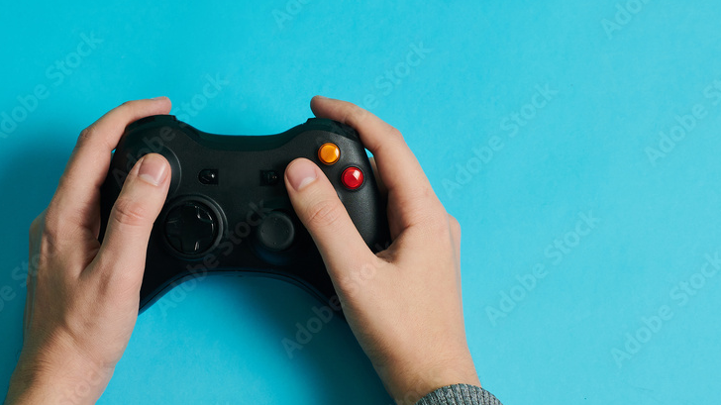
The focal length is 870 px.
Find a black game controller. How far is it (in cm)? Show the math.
Location: (244, 200)
Endpoints: (103, 202), (382, 200)
Apparent span = sqrt((382 - 103)**2 + (202 - 200)**2) = 279 px
True span ~ 15.0 cm
Distance from the camera = focal length * true span / apparent span = 870 * 15.0 / 279 = 46.8 cm
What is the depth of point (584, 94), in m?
0.549
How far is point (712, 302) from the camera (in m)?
0.529
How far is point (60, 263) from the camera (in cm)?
47.2
